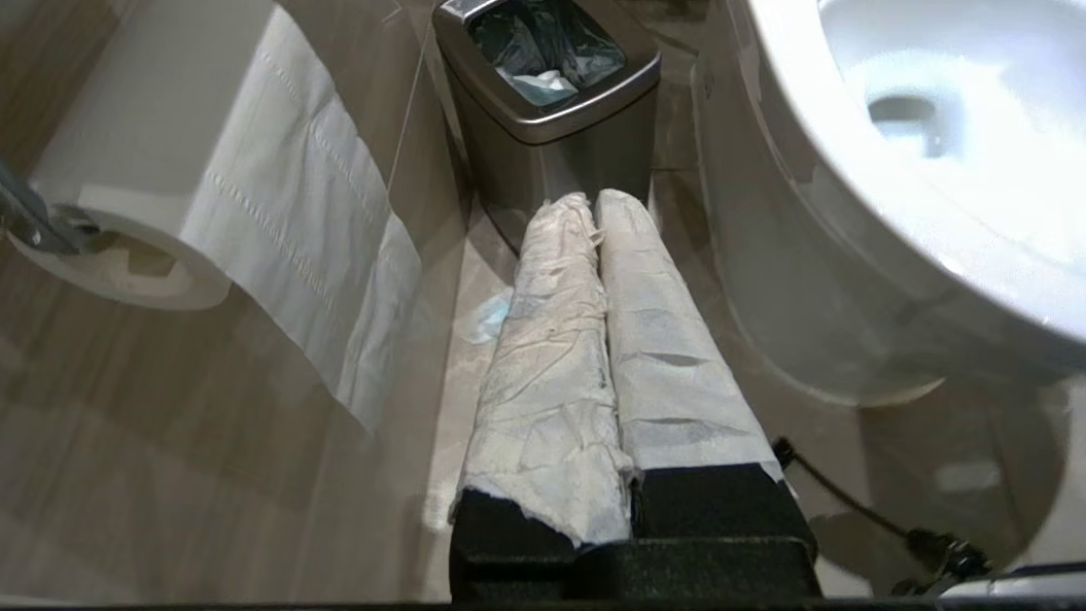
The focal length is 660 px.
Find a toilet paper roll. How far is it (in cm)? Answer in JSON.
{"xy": [208, 156], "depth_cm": 20.7}
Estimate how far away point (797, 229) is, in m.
0.60
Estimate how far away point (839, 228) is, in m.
0.44
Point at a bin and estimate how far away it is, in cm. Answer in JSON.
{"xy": [551, 56], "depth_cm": 81.6}
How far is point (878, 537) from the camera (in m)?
0.68
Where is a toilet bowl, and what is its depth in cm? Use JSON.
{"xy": [940, 83], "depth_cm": 64.7}
